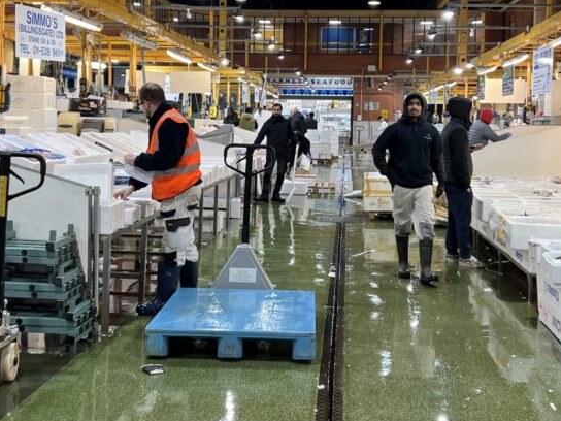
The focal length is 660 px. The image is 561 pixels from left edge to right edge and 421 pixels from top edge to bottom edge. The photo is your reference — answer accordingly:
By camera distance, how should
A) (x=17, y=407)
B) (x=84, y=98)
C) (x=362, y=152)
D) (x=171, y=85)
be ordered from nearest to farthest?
(x=17, y=407), (x=84, y=98), (x=171, y=85), (x=362, y=152)

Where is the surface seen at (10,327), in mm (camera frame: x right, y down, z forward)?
(-1554, 667, 3929)

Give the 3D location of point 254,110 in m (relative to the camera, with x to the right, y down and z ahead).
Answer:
(-1.03, -3.93, 25.85)

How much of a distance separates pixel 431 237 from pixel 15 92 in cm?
545

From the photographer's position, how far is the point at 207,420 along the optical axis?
345 cm

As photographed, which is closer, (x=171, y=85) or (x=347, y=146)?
(x=171, y=85)

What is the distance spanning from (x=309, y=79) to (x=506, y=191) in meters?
25.0

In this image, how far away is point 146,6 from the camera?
1530 cm

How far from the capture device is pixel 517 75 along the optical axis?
644 inches

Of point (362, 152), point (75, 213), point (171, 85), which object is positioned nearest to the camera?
point (75, 213)

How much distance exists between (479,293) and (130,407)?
352cm

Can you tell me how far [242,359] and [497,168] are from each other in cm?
623

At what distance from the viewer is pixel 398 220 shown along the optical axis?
6330mm

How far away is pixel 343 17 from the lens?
29.1 meters

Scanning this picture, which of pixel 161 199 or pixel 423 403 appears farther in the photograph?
pixel 161 199

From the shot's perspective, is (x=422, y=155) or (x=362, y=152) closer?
(x=422, y=155)

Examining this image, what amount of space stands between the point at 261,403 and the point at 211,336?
69 cm

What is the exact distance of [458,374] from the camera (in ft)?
13.5

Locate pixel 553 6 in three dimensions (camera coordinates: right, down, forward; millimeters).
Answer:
(5253, -3918, 12369)

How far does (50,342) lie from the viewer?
4541mm

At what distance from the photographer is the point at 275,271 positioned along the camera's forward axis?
670cm

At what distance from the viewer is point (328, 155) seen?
21783mm

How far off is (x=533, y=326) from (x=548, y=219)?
3.50 ft
